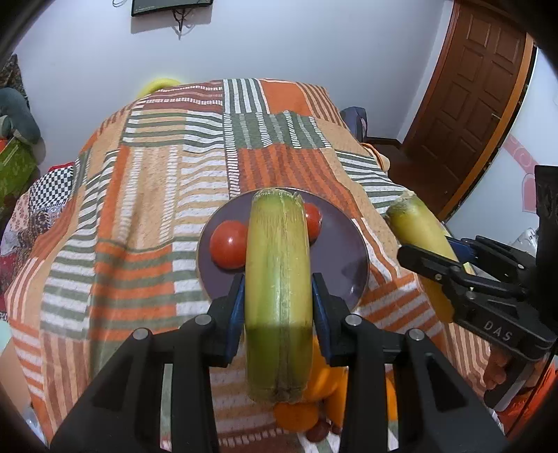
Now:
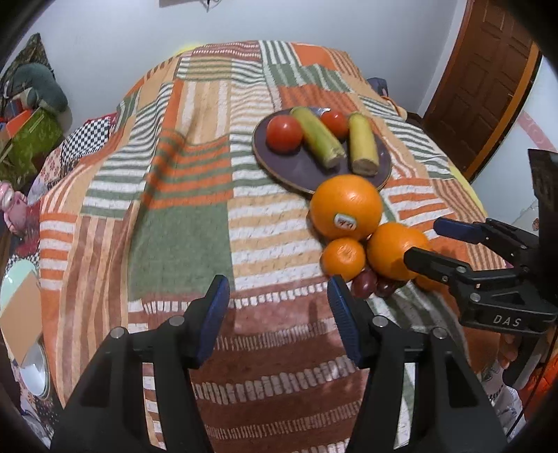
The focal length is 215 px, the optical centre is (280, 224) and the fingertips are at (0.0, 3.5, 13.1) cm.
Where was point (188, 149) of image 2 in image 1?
[131, 258]
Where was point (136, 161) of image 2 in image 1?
[81, 267]
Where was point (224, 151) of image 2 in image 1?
[166, 270]
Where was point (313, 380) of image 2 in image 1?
out of view
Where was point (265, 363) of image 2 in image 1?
out of view
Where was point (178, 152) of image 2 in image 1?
[119, 266]
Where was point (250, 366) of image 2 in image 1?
out of view
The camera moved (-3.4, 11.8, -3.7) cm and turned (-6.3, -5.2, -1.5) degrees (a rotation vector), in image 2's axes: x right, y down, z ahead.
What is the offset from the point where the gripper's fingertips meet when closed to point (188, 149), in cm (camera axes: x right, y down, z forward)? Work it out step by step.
Match in image 1: (131, 258)
Lens distortion: too large to triangulate
Depth by eye ≈ 27.0 cm
Right of the camera ≈ -12.9 cm
Down from the camera ≈ -10.6 cm
Offset = (right, down, depth) − fingertips = (-12.9, -10.6, 27.0) − (0.0, 3.5, 13.1) = (-12.9, -14.1, 13.9) cm
Between the fingers? no
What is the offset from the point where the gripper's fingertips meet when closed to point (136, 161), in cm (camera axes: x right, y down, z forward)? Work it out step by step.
Match in image 1: (81, 267)
Lens distortion: too large to triangulate
Depth by eye ≈ 24.7 cm
Right of the camera ≈ -20.6 cm
Down from the camera ≈ -9.1 cm
Offset = (right, down, depth) − fingertips = (-20.6, -9.1, 24.7) − (0.0, 3.5, 13.1) = (-20.6, -12.6, 11.6) cm
Between the fingers? no
